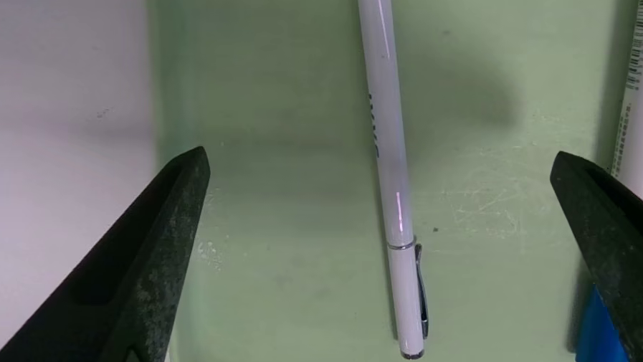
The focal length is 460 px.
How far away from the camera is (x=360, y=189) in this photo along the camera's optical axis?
0.152 metres

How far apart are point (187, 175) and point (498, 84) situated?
0.094m

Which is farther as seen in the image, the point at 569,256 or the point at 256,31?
the point at 569,256

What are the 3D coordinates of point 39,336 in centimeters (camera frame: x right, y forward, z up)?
(-4.1, 6.9, -2.3)

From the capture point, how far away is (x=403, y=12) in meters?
0.131

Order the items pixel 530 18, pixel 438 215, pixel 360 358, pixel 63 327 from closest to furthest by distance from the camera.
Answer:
pixel 63 327 → pixel 530 18 → pixel 438 215 → pixel 360 358

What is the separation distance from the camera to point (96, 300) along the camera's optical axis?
0.247ft

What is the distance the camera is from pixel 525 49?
134 millimetres

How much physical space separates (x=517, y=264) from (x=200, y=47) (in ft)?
0.421

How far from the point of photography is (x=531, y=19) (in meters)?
0.131

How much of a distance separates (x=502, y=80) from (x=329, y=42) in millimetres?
54

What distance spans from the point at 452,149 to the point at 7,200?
14.8 centimetres

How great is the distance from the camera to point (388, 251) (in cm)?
15.6

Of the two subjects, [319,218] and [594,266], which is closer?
[594,266]

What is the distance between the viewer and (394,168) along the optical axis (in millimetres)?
146

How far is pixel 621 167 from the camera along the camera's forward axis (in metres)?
0.137

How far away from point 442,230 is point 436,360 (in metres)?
0.057

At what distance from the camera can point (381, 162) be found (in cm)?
14.6

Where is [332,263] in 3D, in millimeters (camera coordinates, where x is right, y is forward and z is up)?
(4, 163, -29)

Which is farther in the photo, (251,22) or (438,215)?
(438,215)

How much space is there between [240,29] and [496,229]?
4.15 inches

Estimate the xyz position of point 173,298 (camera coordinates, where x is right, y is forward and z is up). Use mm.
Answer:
(-30, 97, -24)

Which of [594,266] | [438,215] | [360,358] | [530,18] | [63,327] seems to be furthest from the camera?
[360,358]
